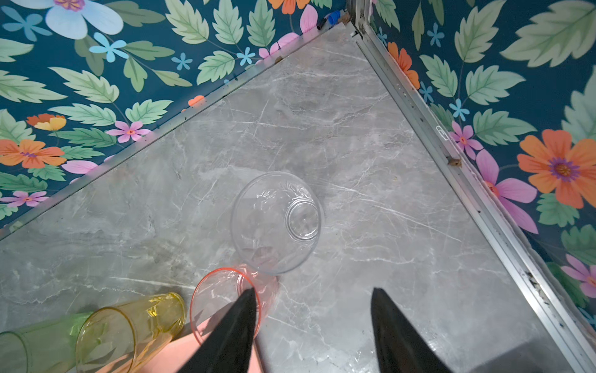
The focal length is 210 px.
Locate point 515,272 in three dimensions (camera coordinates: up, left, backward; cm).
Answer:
(-11.0, -25.6, -26.3)

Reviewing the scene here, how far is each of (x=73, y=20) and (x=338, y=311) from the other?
1.522 feet

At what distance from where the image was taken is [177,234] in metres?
0.35

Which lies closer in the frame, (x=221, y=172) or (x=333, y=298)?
(x=333, y=298)

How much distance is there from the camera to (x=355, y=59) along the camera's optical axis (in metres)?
0.35

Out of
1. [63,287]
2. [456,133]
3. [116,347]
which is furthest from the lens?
[63,287]

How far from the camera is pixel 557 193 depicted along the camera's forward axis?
9.39 inches

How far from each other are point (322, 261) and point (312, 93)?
0.829ft

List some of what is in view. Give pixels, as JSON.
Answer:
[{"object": "clear glass", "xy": [277, 223]}]

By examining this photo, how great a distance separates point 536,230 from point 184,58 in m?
0.57

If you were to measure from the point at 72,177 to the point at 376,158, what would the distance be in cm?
58.3

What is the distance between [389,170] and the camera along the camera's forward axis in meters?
0.31

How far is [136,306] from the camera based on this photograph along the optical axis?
26.4 centimetres

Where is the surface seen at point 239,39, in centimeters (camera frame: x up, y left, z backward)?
(21.8, 11.9, -34.6)

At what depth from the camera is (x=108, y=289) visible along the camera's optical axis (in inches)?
13.94

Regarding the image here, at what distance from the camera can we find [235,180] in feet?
1.14

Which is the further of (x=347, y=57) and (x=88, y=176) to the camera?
(x=88, y=176)

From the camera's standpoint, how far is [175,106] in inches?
15.50
